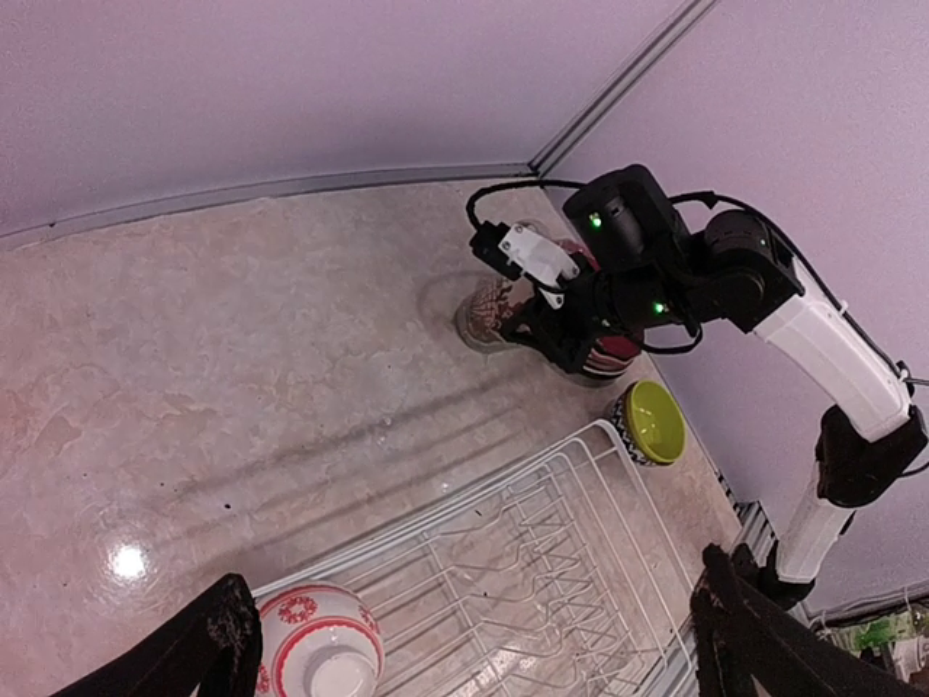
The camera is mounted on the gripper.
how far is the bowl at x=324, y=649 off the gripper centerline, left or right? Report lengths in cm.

left: 9.1

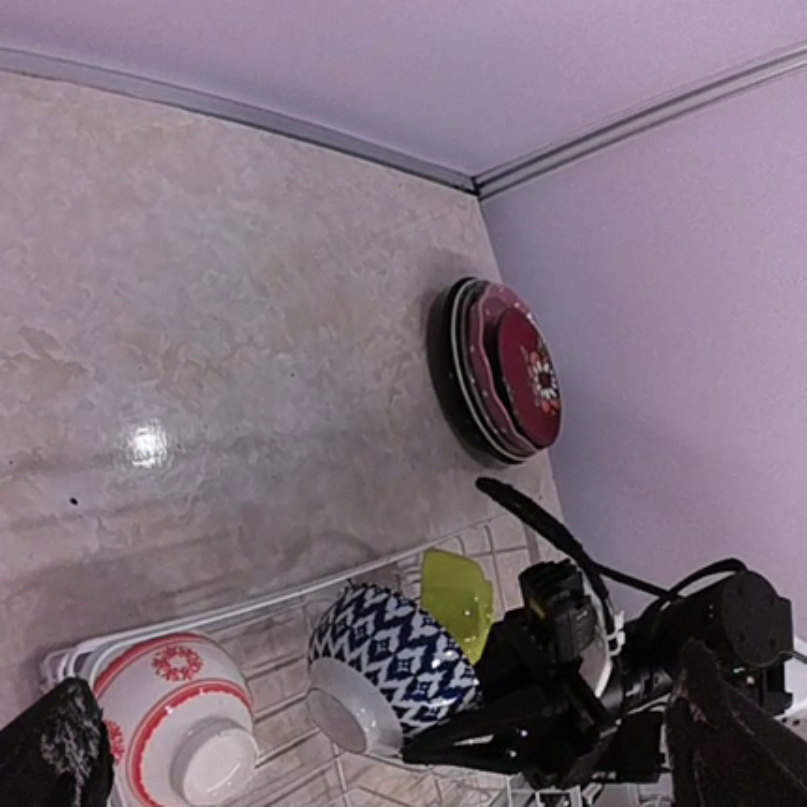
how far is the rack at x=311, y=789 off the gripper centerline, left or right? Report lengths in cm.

left: 4.7

